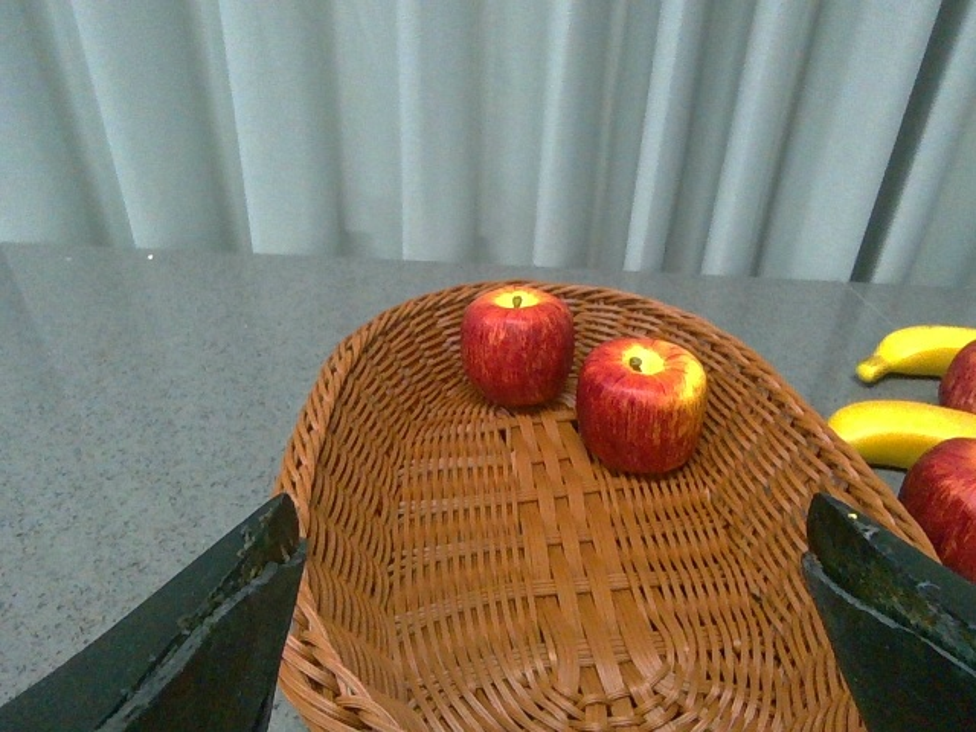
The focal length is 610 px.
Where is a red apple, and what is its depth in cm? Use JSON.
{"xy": [516, 328], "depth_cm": 33.9}
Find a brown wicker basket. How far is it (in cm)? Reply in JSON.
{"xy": [499, 583], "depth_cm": 26.4}
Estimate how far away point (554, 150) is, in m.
0.60
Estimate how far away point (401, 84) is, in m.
0.56
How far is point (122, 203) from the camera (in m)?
0.68
